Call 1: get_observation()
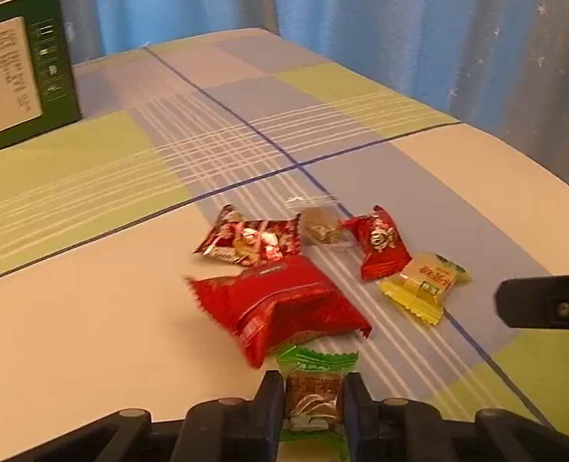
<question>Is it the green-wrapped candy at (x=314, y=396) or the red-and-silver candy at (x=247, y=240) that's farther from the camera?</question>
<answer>The red-and-silver candy.</answer>
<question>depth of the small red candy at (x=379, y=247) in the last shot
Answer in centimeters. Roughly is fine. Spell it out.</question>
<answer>Twenty-two centimetres.</answer>
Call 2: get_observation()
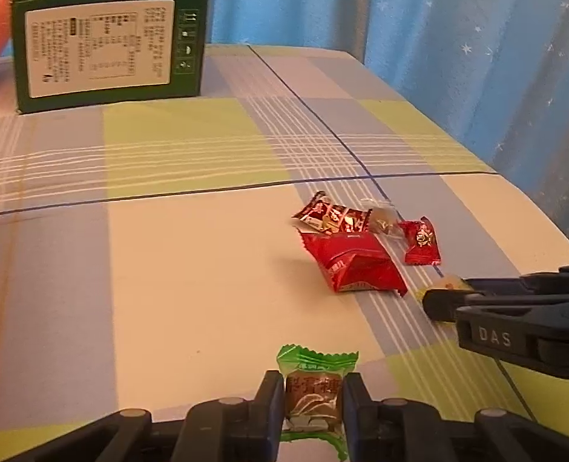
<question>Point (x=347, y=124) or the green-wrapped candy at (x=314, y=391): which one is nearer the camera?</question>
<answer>The green-wrapped candy at (x=314, y=391).</answer>
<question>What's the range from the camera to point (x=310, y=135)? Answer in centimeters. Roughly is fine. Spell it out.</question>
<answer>Forty-four centimetres.</answer>
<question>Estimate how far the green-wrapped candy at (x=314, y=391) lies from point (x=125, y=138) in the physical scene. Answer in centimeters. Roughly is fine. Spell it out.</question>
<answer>Thirty-two centimetres.</answer>
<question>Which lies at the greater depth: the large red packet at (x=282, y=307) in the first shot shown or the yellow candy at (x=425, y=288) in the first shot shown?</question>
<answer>The yellow candy.</answer>
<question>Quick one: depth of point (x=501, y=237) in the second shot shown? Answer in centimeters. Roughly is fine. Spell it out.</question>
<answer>Thirty-five centimetres.</answer>
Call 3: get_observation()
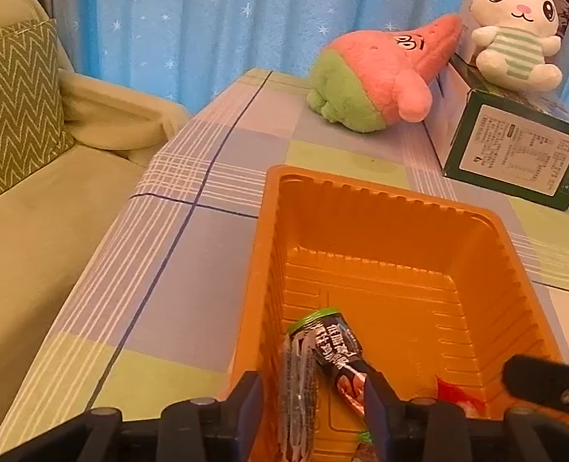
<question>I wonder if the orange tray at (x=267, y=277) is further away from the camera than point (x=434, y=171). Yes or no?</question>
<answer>No.</answer>
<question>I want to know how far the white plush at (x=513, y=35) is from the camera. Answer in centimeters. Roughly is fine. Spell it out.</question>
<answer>Forty-eight centimetres.</answer>
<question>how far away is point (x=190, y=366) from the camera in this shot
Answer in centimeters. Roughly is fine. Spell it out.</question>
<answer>Twenty-nine centimetres.</answer>
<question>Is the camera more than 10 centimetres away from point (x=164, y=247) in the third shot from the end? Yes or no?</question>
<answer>Yes.</answer>
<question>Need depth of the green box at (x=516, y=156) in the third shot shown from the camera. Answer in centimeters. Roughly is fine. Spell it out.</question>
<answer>Fifty-two centimetres.</answer>
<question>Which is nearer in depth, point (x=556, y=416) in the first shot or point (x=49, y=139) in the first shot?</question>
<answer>Point (x=556, y=416) in the first shot.</answer>
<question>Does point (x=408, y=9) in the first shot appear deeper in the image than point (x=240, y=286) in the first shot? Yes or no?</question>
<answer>Yes.</answer>
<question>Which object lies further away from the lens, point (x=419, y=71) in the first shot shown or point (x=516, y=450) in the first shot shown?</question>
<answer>Point (x=419, y=71) in the first shot shown.</answer>
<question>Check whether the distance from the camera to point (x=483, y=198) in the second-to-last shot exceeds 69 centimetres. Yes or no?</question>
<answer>No.</answer>
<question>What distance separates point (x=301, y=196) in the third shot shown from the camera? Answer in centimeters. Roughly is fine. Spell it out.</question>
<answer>Thirty-eight centimetres.</answer>
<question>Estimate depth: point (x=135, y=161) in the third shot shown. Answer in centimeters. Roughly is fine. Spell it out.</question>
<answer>One hundred eleven centimetres.</answer>
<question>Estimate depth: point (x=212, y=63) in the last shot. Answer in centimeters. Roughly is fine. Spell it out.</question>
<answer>One hundred seven centimetres.</answer>
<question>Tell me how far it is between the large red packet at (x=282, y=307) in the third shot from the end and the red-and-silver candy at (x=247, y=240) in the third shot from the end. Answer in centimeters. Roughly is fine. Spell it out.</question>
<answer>Six centimetres.</answer>
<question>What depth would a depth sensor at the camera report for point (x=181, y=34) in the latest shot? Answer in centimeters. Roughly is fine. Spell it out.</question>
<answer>One hundred eight centimetres.</answer>
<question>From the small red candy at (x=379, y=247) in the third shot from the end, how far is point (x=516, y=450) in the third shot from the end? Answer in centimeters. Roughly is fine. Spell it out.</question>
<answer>Fifteen centimetres.</answer>
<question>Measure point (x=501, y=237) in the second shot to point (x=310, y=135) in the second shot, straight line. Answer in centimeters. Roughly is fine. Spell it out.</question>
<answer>Twenty centimetres.</answer>
